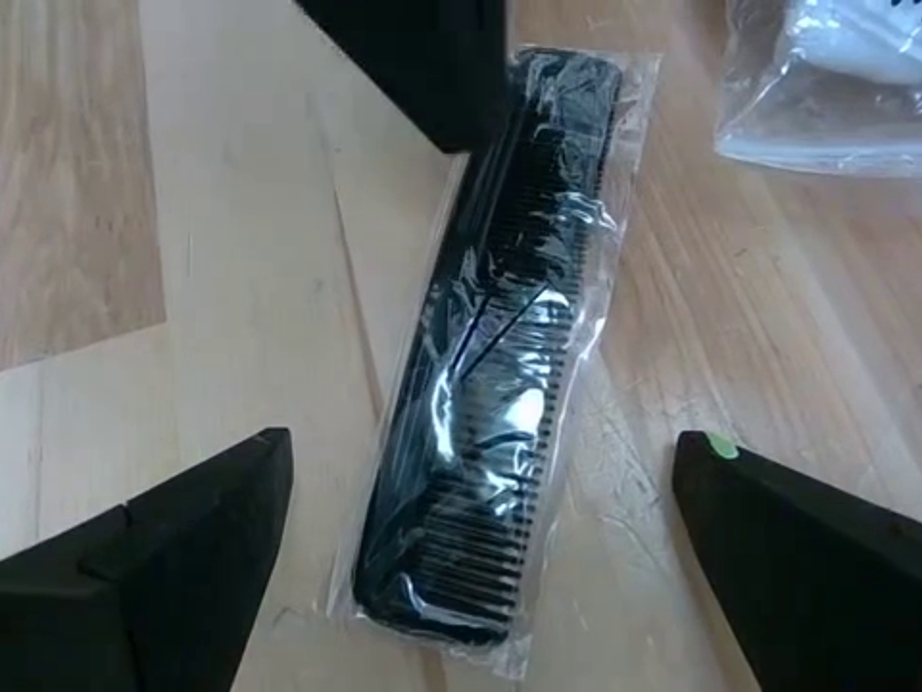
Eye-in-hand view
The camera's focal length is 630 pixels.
[request] Does a 0.06m opening suffice to grasp the black comb near (475, 414) across its width? Answer in JSON.
[reply] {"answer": true}
